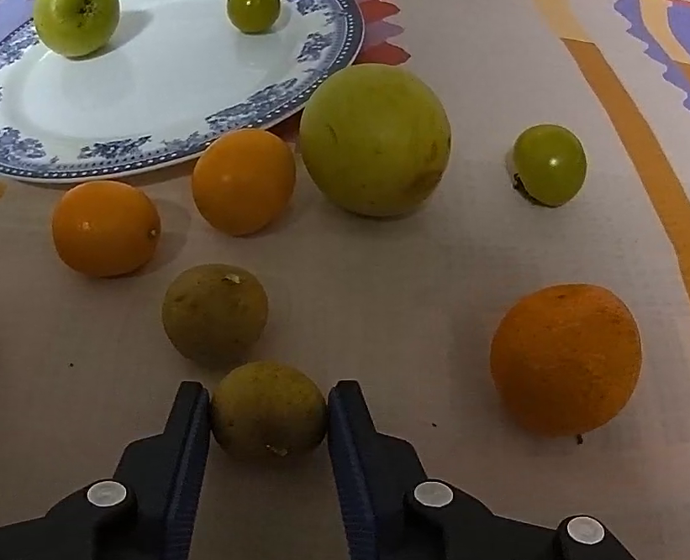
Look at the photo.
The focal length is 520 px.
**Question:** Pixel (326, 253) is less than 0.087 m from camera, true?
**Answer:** no

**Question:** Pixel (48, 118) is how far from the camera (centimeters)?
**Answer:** 20.6 cm

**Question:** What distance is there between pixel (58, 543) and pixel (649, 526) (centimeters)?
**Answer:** 14.3 cm

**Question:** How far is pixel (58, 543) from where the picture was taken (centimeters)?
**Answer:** 6.0 cm

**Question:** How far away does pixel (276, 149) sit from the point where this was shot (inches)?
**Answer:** 6.2 in

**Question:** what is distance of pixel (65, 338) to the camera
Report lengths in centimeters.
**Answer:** 14.4 cm

